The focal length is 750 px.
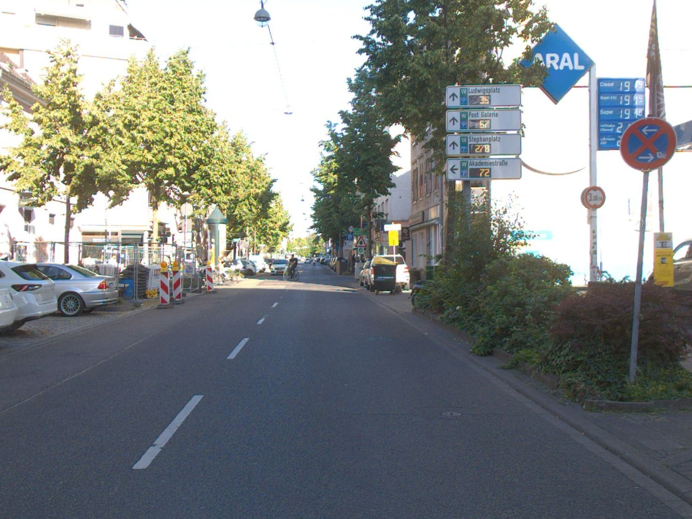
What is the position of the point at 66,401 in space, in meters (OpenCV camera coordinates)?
(-3.10, 1.50, 8.29)

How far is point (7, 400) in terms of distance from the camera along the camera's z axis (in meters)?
8.56

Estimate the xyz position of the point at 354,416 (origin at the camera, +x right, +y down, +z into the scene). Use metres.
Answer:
(0.08, 1.47, 7.36)

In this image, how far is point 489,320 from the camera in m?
14.1

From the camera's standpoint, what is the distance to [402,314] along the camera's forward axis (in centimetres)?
2128

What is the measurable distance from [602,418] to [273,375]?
14.7ft

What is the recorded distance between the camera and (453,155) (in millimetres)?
18342

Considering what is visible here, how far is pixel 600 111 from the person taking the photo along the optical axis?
20.2m

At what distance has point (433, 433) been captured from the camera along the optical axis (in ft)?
22.5

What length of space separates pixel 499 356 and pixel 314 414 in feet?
16.3

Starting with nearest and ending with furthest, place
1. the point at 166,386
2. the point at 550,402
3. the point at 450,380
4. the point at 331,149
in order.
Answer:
the point at 550,402 → the point at 166,386 → the point at 450,380 → the point at 331,149

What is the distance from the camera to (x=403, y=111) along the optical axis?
725 inches

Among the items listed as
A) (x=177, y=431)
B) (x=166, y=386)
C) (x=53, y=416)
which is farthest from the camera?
(x=166, y=386)

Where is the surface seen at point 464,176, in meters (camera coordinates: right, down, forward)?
(2.88, -1.93, 18.29)

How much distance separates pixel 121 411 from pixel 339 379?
117 inches

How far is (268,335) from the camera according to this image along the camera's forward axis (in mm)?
15166

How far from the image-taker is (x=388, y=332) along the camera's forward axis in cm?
1594

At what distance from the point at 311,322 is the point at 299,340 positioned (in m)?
3.84

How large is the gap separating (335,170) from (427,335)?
96.9ft

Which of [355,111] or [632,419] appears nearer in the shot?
[632,419]

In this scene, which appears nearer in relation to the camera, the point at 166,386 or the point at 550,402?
the point at 550,402

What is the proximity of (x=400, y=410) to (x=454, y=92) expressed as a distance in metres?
12.0
